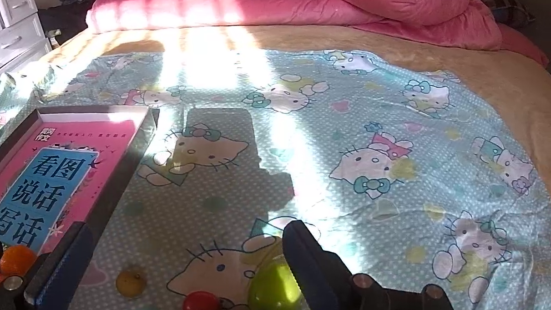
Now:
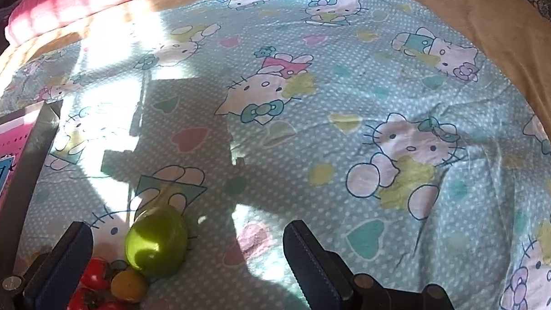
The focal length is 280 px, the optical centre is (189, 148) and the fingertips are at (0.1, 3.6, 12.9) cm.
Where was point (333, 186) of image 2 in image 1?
[423, 266]
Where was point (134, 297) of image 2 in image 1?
out of view
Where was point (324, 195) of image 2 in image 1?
[416, 272]
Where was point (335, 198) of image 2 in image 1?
[423, 276]
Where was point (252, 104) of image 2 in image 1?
[363, 176]
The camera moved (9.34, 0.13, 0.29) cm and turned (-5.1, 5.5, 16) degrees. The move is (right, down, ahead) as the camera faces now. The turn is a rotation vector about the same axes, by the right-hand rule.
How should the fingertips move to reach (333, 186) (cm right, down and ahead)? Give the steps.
Match in image 1: (423, 266)
Lens distortion: too large to triangulate
Estimated depth ~ 17.4 cm
Right of the camera ~ 9.9 cm
Down from the camera ~ 2.7 cm
From the fingertips = (right, down, depth) - fingertips = (9.9, 2.7, 17.4) - (0.1, 3.6, 12.9) = (9.8, -0.9, 4.5) cm
Would closing now pinch that exact spot? no
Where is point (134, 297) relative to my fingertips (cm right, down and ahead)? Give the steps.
Match in image 1: out of view, so can't triangulate
Estimated depth ~ 16.5 cm
Right of the camera ~ -3.7 cm
Down from the camera ~ 9.9 cm
From the fingertips = (right, down, depth) - fingertips = (-3.7, 9.9, 16.5) - (0.1, 3.6, 12.9) = (-3.8, 6.3, 3.6) cm
Would closing now pinch that exact spot? no
